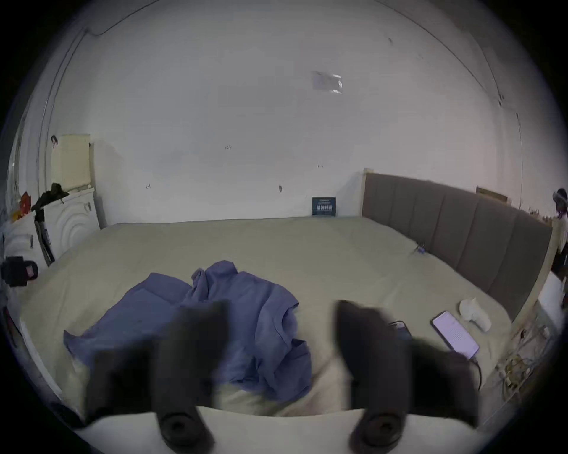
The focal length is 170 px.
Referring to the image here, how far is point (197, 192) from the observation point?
1020mm

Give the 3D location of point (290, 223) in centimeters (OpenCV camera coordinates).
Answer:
(3.7, -2.2, 95.2)

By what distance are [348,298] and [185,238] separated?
2.451 feet

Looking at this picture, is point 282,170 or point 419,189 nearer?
point 419,189

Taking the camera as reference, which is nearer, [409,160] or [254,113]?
[254,113]

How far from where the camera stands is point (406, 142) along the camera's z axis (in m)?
1.066

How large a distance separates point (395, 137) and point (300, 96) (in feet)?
2.717

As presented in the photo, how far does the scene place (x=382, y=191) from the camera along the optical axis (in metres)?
0.871

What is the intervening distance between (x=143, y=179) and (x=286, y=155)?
3.475 feet

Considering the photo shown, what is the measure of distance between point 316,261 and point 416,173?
1394 mm

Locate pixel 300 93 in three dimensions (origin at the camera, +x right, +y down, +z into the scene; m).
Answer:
(0.108, -0.891, 0.888)

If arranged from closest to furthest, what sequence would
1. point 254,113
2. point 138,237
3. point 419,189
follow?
point 419,189
point 138,237
point 254,113

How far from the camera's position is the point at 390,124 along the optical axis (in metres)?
1.005

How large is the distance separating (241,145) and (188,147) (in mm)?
362

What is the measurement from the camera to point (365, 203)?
1060 mm

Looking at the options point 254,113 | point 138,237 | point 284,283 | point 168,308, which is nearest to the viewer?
point 168,308

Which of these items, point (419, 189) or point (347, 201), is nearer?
point (419, 189)

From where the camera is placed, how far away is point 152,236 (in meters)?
0.747

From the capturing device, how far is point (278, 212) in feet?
3.749

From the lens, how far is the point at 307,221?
98.8 cm

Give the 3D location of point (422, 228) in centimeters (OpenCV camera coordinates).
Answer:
(59.9, 0.5, 57.2)

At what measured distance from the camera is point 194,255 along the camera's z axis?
1.910 feet

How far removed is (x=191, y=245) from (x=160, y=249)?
0.151 m
